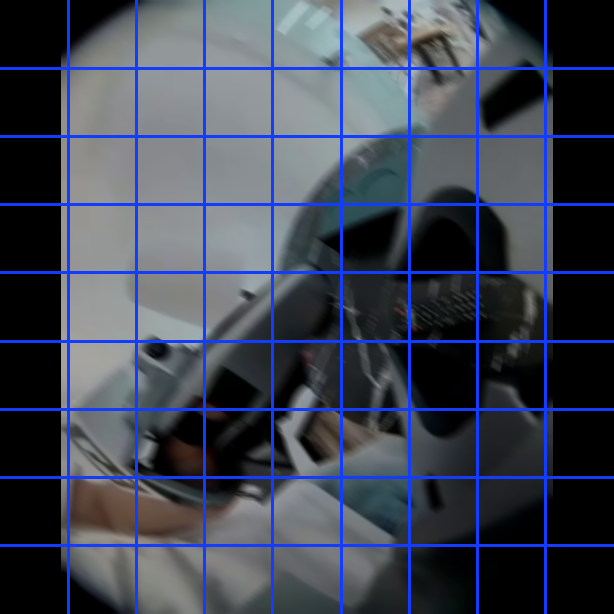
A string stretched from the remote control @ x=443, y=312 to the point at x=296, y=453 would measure 180.6 cm.
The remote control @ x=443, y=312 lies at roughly 17.5 cm from the camera.
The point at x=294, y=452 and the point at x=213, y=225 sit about 189.2 cm from each other.
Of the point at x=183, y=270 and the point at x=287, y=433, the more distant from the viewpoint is the point at x=287, y=433.
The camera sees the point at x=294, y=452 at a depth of 122.6 cm.
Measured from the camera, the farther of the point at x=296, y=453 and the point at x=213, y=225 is the point at x=296, y=453.
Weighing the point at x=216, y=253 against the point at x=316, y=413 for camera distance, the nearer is the point at x=216, y=253.
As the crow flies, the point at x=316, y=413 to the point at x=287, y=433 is 34.6 cm.
